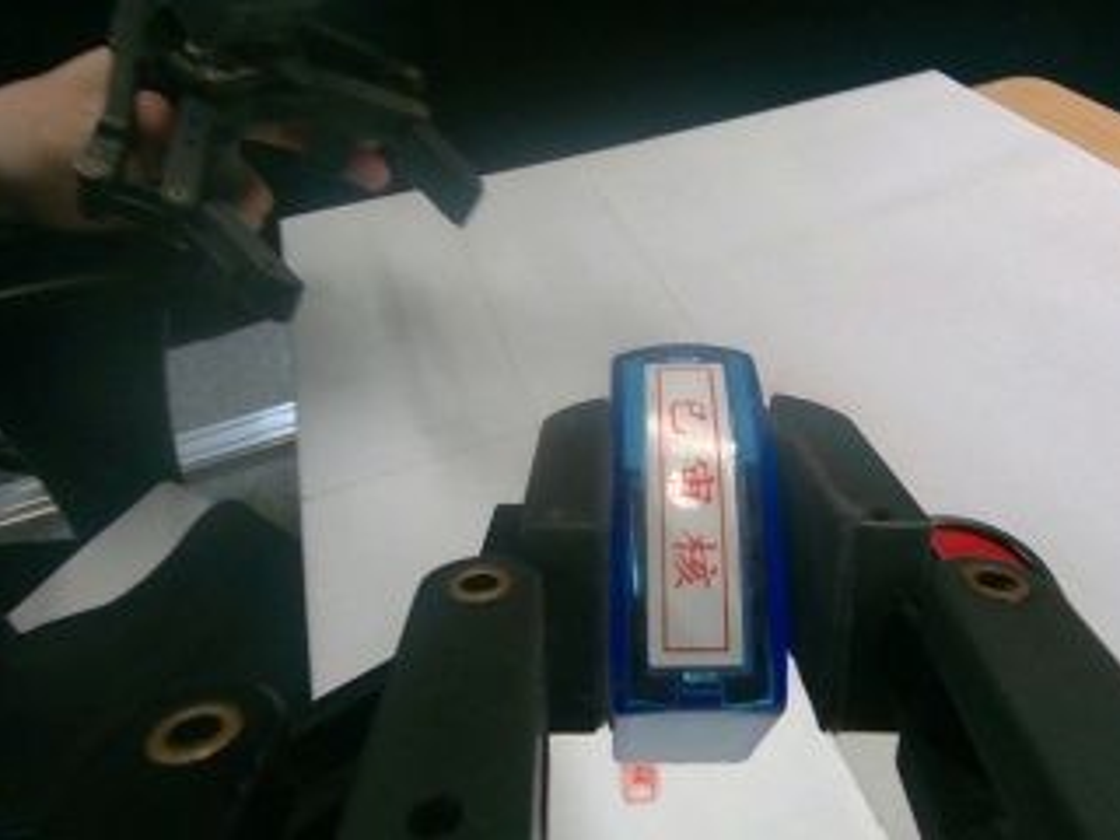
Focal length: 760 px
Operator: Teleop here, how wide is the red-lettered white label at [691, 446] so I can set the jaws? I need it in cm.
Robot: 1.0 cm
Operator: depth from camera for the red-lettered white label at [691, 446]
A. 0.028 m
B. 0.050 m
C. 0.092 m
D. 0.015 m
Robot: C
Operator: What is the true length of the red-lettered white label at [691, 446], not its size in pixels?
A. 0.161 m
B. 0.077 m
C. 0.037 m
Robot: C
